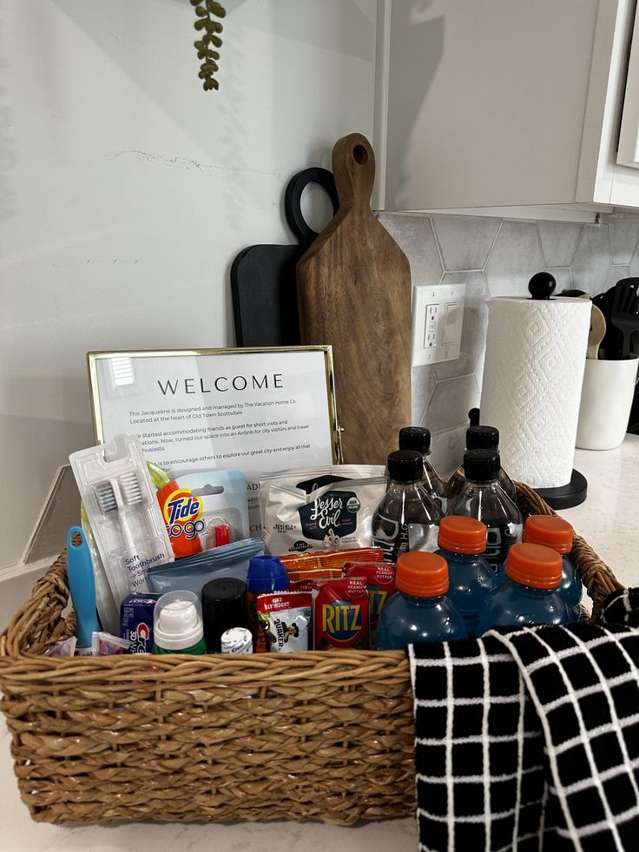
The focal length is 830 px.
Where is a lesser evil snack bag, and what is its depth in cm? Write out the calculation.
Position in the image: (319, 507)
Endpoints: (261, 521), (385, 492)
Size in the image = sqrt((385 - 261)^2 + (521 - 492)^2) = 127 px
Physical size ≈ 13.1 cm
Depth = focal length * physical size / size in the image = 830 * 13.1 / 127 = 85.6 cm
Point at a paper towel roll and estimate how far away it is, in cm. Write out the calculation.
Position in the image: (535, 384)
Endpoints: (535, 299), (535, 486)
Size in the image = 486 - 299 = 187 px
Physical size ≈ 27.7 cm
Depth = focal length * physical size / size in the image = 830 * 27.7 / 187 = 122.9 cm
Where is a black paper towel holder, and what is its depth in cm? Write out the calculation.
Position in the image: (576, 478)
Endpoints: (540, 272), (568, 508)
Size in the image = sqrt((568 - 540)^2 + (508 - 272)^2) = 238 px
Physical size ≈ 35.8 cm
Depth = focal length * physical size / size in the image = 830 * 35.8 / 238 = 124.8 cm
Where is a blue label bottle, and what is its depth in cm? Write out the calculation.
Position in the image: (466, 565)
Endpoints: (458, 515), (476, 634)
Size in the image = sqrt((476 - 458)^2 + (634 - 515)^2) = 120 px
Physical size ≈ 10.7 cm
Depth = focal length * physical size / size in the image = 830 * 10.7 / 120 = 74.0 cm
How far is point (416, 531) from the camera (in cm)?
81.0
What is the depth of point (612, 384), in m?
1.477
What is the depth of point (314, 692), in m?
0.637
